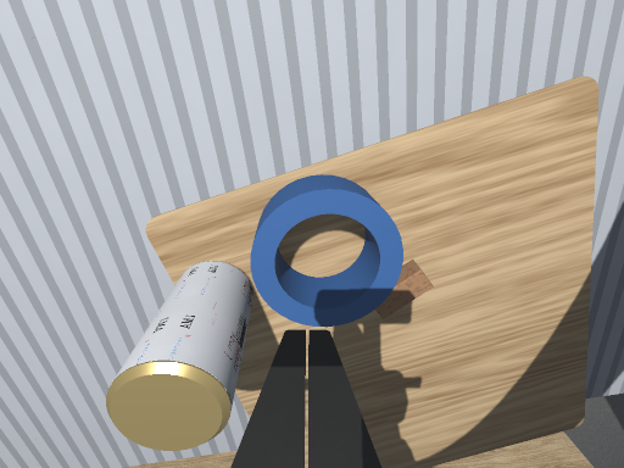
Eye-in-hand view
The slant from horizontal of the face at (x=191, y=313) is 90 deg.
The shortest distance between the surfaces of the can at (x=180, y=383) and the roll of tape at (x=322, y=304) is 1.8 cm.
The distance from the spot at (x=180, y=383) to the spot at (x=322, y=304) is 11.4 cm.
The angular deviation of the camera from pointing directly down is 22 deg.
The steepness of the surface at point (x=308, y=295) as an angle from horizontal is 90 deg.
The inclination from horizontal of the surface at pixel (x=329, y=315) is 1 deg.
